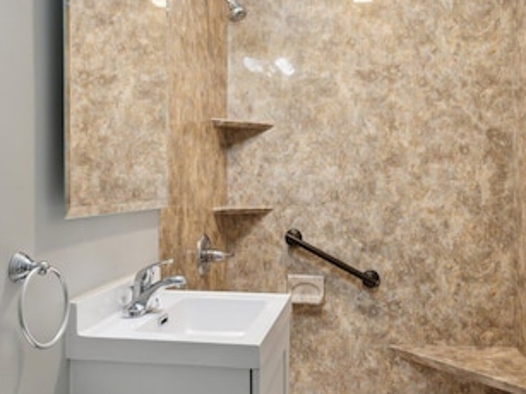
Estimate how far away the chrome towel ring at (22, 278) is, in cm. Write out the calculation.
Edge pixels: (22, 252), (44, 349)
Real size ≈ 19.1 cm
Size in the image = sqrt((44 - 22)^2 + (349 - 252)^2) = 99 px
Focal length ≈ 530 px
Depth = focal length * real size / size in the image = 530 * 19.1 / 99 = 102.3 cm
